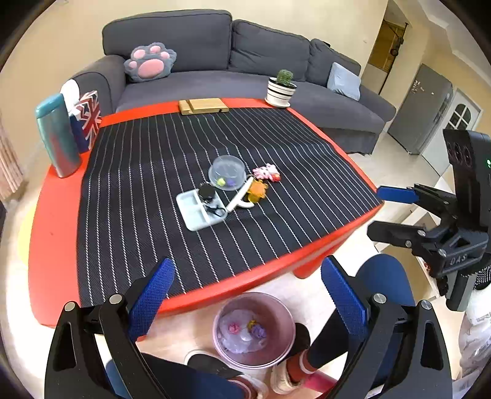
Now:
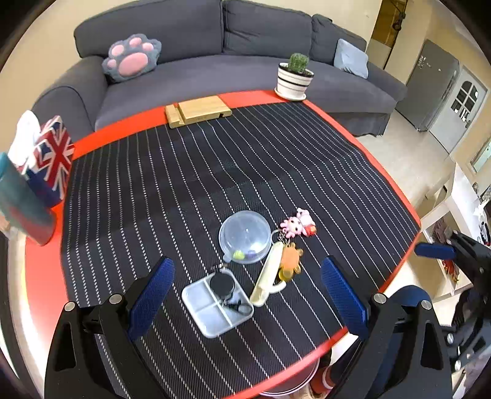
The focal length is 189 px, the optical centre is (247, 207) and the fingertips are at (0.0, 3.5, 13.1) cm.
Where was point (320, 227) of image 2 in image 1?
[285, 180]
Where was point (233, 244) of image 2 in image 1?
[218, 172]
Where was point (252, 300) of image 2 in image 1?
[226, 207]
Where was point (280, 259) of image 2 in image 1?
[249, 186]
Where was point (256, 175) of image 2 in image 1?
[241, 145]
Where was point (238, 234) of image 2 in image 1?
[222, 167]
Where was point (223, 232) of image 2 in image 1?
[212, 165]
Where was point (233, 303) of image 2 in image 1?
[212, 207]
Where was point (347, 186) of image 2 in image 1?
[313, 162]
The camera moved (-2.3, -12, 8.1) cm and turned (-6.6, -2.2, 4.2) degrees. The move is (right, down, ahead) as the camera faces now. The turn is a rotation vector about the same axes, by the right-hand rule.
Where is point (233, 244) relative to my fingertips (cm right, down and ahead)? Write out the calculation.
Match in image 1: (218, 172)
Lens distortion: small
Without the rotation = (218, 172) rotated by (6.6, 2.2, -4.2) degrees = (221, 151)
Disparity in y = 151 - 244 = -93 px
Pixels from centre = 151 - 207 = -56 px
Depth = (focal length × move down - pixels from centre × move ahead) / disparity = (189 × (-12) - (-56) × 8.1) / (-93) = (-2268 - (-453.6)) / (-93) = -1814.4 / (-93) = 19.5 cm
Right of the camera = (x - centre x) × depth / focal length = (233 - 247) × 19.5 / 189 = -1.4 cm
Down from the camera = (y - centre y) × depth / focal length = (244 - 207) × 19.5 / 189 = 3.8 cm
Offset = (right, down, depth) - fingertips = (-1.4, 3.8, 19.5) - (0.0, 3.5, 13.1) = (-1.4, 0.3, 6.4) cm
Between the fingers? no
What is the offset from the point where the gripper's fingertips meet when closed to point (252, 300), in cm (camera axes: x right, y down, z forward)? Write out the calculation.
Match in image 1: (226, 207)
Lens distortion: too large to triangulate
Estimated depth ≈ 17.2 cm
Right of the camera ≈ 0.5 cm
Down from the camera ≈ 9.2 cm
Offset = (right, down, depth) - fingertips = (0.5, 9.2, 17.2) - (0.0, 3.5, 13.1) = (0.5, 5.7, 4.1) cm
Between the fingers? no
